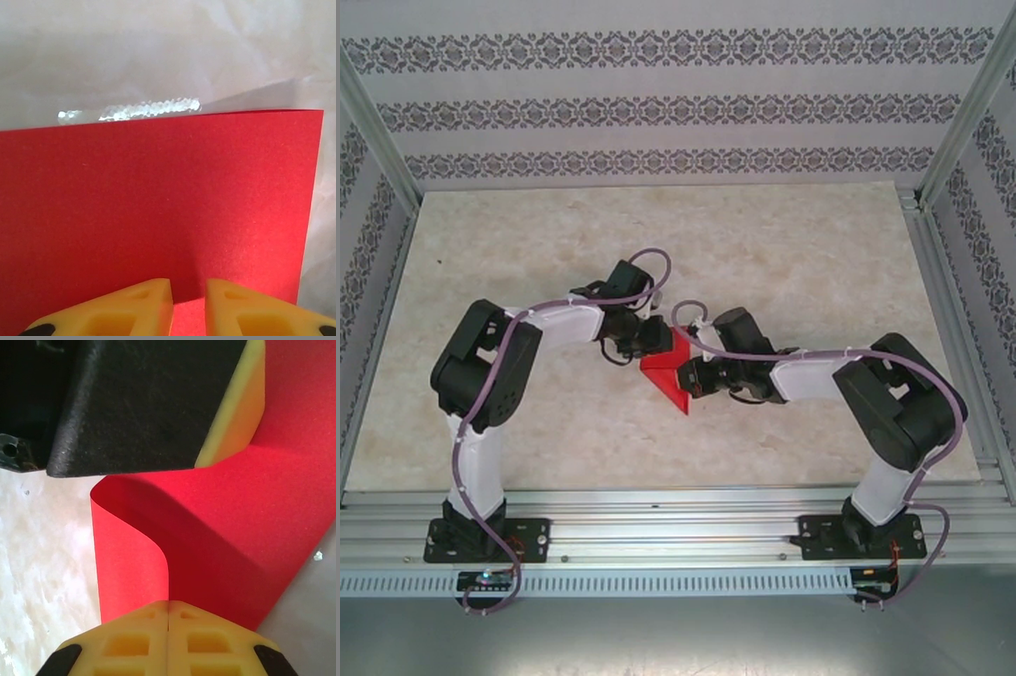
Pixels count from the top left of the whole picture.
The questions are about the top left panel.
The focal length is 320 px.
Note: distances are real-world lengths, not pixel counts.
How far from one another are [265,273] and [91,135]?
7.8cm

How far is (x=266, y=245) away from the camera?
0.345 feet

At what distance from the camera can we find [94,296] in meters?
0.081

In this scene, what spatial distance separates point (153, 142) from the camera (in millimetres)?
78

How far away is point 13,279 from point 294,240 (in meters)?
0.090

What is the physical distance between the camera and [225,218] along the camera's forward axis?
0.094 metres

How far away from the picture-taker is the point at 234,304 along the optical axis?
0.071 metres

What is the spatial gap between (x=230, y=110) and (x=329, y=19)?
1.94 inches

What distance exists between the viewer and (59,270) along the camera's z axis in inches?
2.94

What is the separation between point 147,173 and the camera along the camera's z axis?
0.259 ft

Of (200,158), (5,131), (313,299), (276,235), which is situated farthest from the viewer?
(313,299)

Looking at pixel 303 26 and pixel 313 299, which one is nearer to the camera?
pixel 303 26

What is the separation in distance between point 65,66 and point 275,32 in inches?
2.43

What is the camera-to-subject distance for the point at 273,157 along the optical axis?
97 mm

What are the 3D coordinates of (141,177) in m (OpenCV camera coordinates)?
(-0.006, 0.002, 0.079)

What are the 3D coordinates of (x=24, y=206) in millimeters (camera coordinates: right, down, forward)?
(-30, 8, 68)

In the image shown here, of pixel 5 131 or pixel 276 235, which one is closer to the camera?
pixel 5 131

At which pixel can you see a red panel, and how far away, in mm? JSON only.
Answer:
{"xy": [133, 215], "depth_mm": 80}
